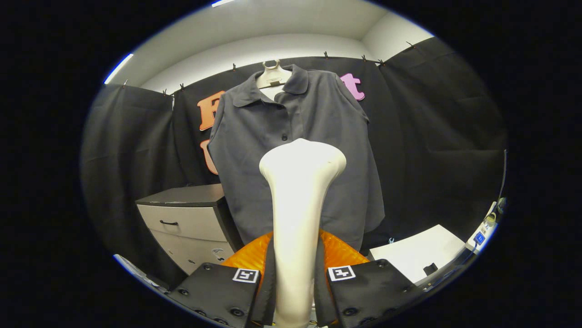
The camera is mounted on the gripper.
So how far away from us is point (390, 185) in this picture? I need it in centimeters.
104.7 cm
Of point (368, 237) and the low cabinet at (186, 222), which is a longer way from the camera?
Point (368, 237)
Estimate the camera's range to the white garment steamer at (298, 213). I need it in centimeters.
11.1 cm
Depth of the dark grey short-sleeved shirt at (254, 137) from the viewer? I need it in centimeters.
41.6 cm
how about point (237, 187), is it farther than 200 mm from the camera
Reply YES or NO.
YES
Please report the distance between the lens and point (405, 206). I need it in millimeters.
1009 mm
